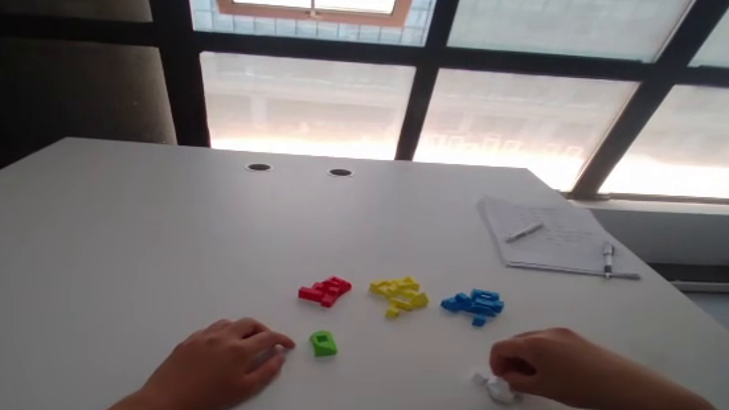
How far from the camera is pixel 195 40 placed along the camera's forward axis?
1447mm

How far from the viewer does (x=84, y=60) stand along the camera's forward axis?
1.400 meters

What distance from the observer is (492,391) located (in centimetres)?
38.0

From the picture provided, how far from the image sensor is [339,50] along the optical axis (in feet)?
5.094

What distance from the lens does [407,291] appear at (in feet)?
1.833

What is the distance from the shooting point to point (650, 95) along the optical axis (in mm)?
1725

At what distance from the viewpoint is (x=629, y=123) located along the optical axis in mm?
1803

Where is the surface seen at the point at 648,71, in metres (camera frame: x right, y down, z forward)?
(0.958, -0.574, 1.703)

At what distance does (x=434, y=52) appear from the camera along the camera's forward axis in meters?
1.525

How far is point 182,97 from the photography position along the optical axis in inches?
60.36

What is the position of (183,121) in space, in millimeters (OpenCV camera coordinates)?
(-676, -396, 1606)

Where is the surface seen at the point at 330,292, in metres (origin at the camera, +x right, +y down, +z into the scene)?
(-0.046, 0.152, 0.526)

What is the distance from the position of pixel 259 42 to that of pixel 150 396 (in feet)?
4.909

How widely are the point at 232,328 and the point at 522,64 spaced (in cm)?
162.7
